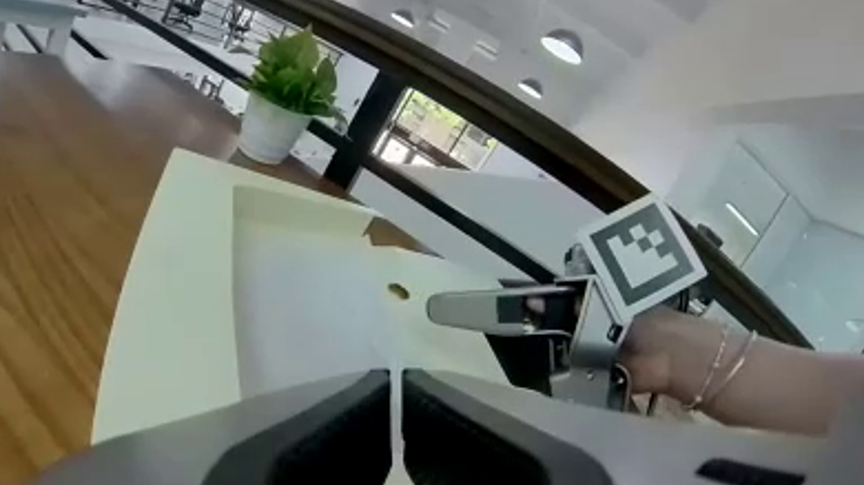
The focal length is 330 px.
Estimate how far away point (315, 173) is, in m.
0.575
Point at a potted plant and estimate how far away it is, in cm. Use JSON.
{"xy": [295, 80], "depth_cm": 44.5}
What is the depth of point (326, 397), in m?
0.085
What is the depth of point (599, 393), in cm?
19.1
